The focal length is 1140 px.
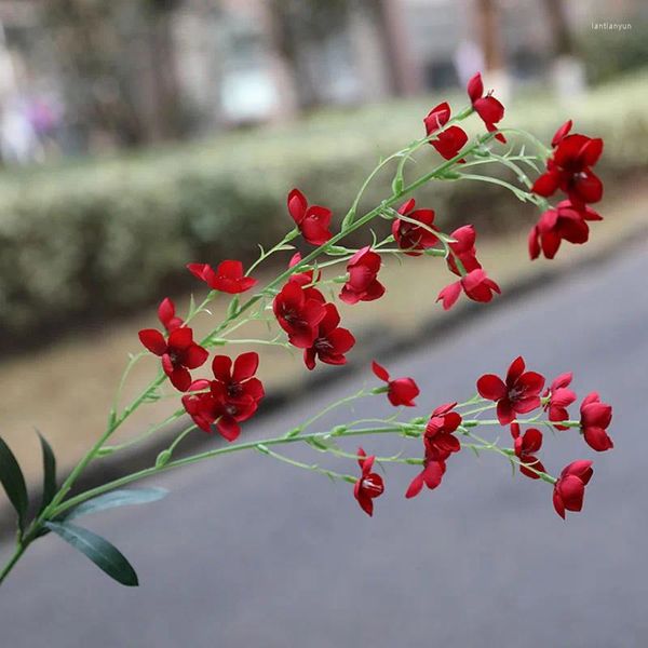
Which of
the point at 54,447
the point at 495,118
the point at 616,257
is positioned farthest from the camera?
the point at 616,257

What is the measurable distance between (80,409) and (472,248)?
4.36 m

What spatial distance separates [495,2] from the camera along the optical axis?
1133 cm

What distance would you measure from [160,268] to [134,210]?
34cm

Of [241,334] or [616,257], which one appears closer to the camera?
[241,334]

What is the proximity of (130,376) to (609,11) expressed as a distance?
12529 millimetres

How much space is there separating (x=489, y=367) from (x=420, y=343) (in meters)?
0.70

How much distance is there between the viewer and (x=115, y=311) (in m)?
6.04

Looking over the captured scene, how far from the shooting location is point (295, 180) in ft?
22.7

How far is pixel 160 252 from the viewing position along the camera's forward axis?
19.8 feet

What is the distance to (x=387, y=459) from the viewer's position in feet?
2.70

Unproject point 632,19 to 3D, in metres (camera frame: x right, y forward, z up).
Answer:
(4.15, 15.39, 4.09)

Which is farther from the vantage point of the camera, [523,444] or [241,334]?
[241,334]

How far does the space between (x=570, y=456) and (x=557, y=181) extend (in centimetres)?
332

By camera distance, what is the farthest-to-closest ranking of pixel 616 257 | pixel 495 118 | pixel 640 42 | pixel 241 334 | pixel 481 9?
pixel 640 42 > pixel 481 9 > pixel 616 257 > pixel 241 334 > pixel 495 118

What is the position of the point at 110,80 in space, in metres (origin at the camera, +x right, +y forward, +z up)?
(-2.20, 11.80, 2.51)

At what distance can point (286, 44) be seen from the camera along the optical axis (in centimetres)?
1675

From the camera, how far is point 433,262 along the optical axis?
22.6 feet

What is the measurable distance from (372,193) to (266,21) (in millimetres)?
10632

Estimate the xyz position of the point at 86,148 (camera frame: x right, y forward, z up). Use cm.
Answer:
(-335, 1619, 248)

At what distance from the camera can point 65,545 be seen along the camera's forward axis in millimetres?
3828

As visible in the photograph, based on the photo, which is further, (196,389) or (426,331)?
(426,331)

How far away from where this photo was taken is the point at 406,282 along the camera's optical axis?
6613 millimetres
